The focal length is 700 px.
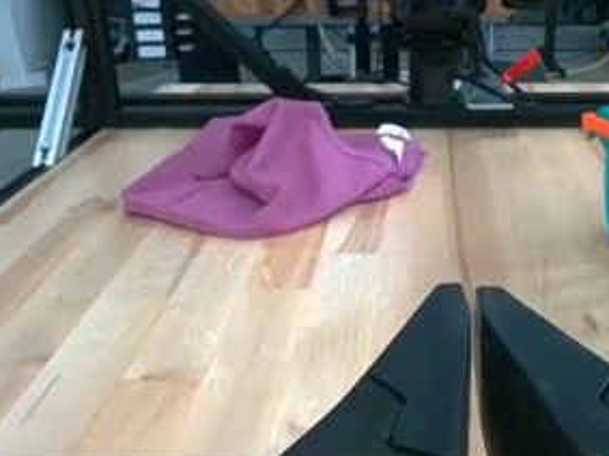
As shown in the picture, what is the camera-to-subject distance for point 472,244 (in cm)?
50.0

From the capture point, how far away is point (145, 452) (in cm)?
34.1

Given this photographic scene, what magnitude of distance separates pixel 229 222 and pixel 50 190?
0.20 metres

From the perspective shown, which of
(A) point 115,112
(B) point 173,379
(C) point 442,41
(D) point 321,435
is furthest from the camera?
(A) point 115,112

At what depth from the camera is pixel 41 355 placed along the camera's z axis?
0.42 meters

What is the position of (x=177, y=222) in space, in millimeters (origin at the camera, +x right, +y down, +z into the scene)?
(-94, -5, 562)

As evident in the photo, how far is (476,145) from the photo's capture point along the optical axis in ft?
2.24

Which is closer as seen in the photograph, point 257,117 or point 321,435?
point 321,435

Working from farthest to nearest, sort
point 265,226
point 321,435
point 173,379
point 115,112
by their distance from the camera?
point 115,112, point 265,226, point 173,379, point 321,435

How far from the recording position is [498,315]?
0.295ft

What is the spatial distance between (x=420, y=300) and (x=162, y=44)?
5.455ft

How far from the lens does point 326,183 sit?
567 mm

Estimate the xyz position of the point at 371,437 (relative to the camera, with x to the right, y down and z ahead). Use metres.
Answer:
(0.006, 0.019, 0.063)

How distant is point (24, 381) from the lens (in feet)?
1.31

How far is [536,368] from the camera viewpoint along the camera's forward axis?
0.241 feet

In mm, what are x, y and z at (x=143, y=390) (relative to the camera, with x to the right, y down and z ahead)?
(-80, 83, 382)

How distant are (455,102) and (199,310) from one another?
0.42 metres

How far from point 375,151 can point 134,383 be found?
1.071ft

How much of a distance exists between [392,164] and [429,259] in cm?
14.8

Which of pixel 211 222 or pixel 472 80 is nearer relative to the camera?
pixel 211 222

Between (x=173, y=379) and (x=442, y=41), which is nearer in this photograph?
(x=173, y=379)

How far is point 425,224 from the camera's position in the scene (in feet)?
1.74

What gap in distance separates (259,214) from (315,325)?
142 mm
